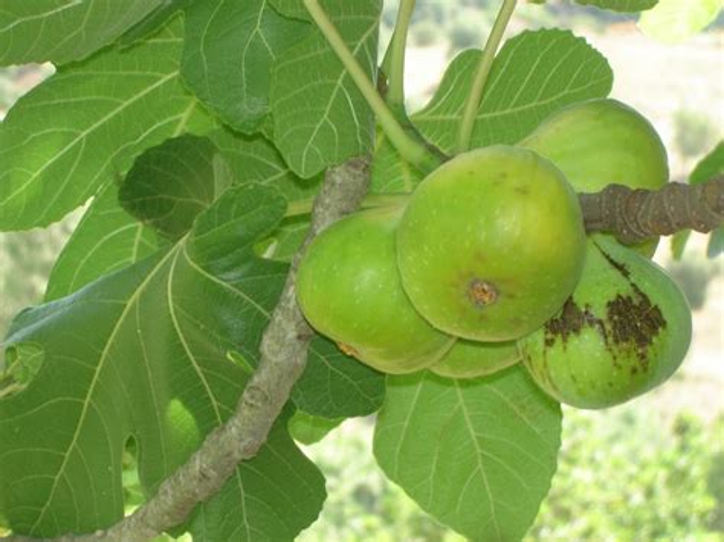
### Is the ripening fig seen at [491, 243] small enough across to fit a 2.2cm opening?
Nope.

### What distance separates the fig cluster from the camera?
49.4cm.

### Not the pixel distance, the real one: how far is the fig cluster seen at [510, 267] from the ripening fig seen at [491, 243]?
0.9cm.

